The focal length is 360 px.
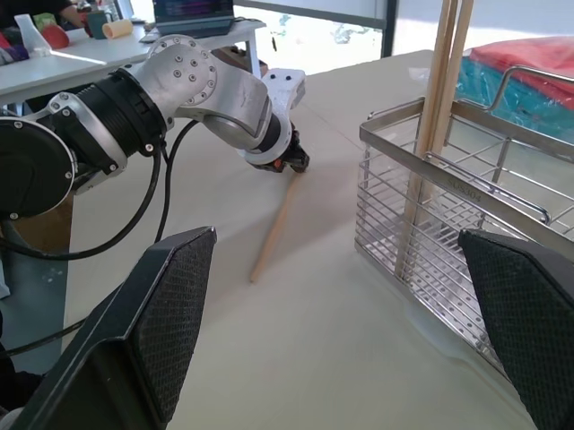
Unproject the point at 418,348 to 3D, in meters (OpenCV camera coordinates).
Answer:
(0.106, 0.103, 0.272)

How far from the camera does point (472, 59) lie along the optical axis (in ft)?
1.769

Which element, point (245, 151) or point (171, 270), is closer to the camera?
point (171, 270)

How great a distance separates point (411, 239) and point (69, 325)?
0.303 meters

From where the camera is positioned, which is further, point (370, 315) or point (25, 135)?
point (370, 315)

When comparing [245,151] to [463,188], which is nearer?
[463,188]

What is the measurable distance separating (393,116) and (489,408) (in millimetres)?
219

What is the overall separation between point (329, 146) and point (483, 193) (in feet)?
1.145

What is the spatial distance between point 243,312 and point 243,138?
6.28 inches

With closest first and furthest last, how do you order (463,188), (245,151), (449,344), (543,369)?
(543,369), (463,188), (449,344), (245,151)

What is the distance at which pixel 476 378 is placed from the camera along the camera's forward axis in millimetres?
250

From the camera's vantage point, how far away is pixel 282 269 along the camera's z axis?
344 millimetres

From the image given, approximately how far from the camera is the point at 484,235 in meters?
0.092

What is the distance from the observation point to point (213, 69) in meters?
0.288

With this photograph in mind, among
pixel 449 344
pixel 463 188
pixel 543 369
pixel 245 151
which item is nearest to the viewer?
pixel 543 369

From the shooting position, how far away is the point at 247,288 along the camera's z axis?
0.330 metres

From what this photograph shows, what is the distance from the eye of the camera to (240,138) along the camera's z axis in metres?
0.332

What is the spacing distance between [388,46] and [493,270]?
112.8 cm

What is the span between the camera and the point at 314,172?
46.6 centimetres

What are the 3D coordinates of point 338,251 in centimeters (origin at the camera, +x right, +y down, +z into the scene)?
(5.7, 3.6, 35.7)

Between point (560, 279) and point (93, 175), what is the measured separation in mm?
280

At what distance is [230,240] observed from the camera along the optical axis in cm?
37.9

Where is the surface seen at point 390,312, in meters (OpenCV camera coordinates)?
(0.092, 0.082, 0.298)
